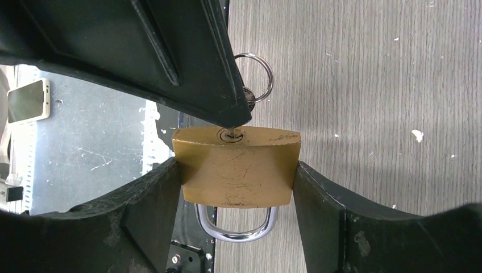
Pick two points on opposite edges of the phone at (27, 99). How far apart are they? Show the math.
True size ~ 7.8 cm
Edge pixels: (27, 84), (29, 121)
Size in the image = sqrt((29 - 27)**2 + (121 - 84)**2) = 37 px
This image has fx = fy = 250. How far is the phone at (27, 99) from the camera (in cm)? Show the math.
Distance from the camera = focal length * true size / size in the image = 250 * 7.8 / 37 = 52.7 cm
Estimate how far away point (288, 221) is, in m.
0.250
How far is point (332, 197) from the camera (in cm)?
9.0
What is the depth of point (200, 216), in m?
0.161
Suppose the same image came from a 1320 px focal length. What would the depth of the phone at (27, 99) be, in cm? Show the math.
Distance from the camera = focal length * true size / size in the image = 1320 * 7.8 / 37 = 278.3 cm
